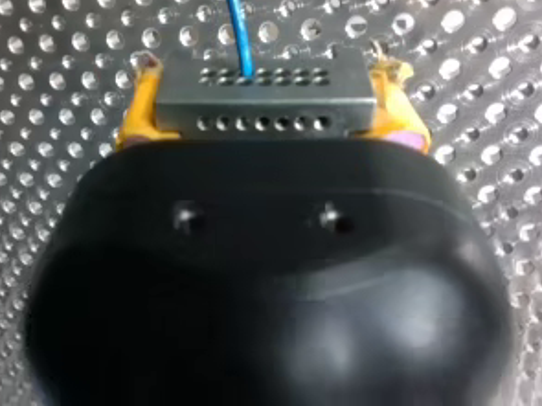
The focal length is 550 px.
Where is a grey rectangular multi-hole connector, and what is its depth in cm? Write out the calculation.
Position in the image: (305, 98)
Edges: (158, 97), (373, 94)
Size in pixels = sqrt((373 - 158)^2 + (97 - 94)^2) = 215 px
True size: about 4.8 cm
Depth = focal length * true size / size in pixels = 550 * 4.8 / 215 = 12.3 cm
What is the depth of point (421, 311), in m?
0.064
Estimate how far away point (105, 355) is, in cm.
7.0
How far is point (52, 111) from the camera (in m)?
0.311
